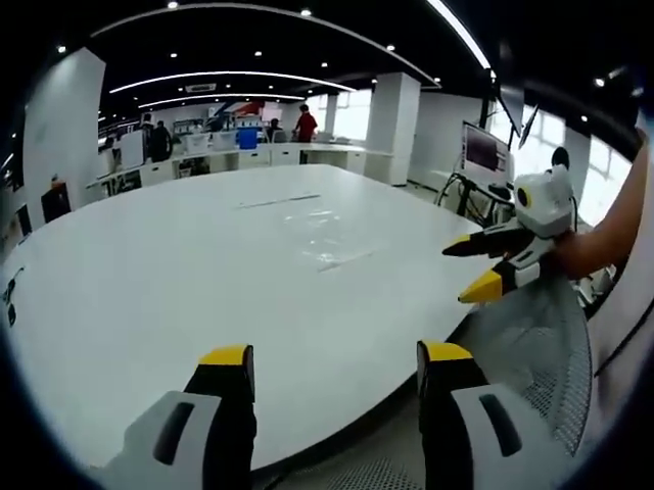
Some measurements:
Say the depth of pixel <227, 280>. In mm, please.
About 310 mm from the camera.
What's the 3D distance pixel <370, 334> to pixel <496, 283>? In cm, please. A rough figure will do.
approx 16 cm
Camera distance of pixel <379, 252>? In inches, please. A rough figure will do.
That's 17 in.
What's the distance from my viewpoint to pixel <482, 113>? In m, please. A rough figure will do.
The camera is 0.70 m from pixel <482, 113>.
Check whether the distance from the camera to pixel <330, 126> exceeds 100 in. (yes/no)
yes
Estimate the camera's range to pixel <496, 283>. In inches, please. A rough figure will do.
The camera is 6 in from pixel <496, 283>.
